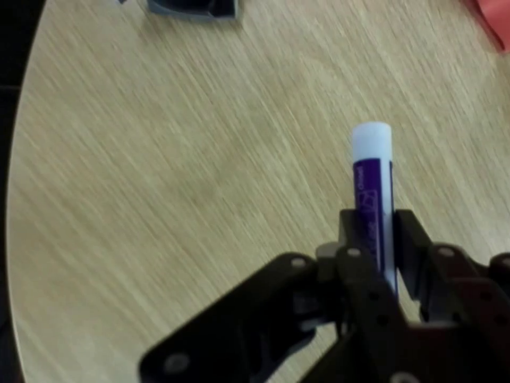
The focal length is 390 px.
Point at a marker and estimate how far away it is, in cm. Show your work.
Pixel: (371, 134)
Opposite edges: (356, 208), (393, 207)
Apparent span = sqrt((393 - 356)^2 + (208 - 207)^2) = 37 px
Real span ≈ 1.5 cm
Depth = focal length * real span / apparent span = 390 * 1.5 / 37 = 15.8 cm
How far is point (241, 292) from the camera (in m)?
0.11
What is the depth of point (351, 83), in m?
0.22
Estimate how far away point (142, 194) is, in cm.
22.5
